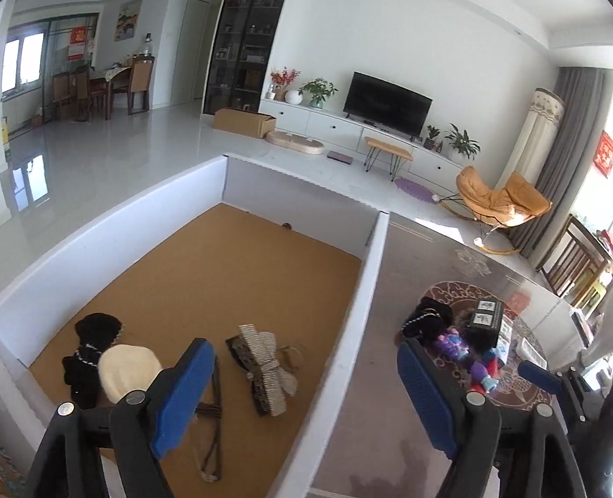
1. Depth of pixel <341, 178> from the viewer? (in cm) Return JSON.
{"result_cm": 225.4}
2. Point to a white-walled box, then give the depth in cm. Return JSON.
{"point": [371, 272], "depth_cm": 27.3}
3. How much distance lies between pixel <403, 92> and pixel <434, 80>, point to point? (in cm) Return JSON.
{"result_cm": 40.4}
4. Find the rhinestone bow. Give the pixel, then the depth in cm. Return JSON.
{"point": [265, 367], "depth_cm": 22.0}
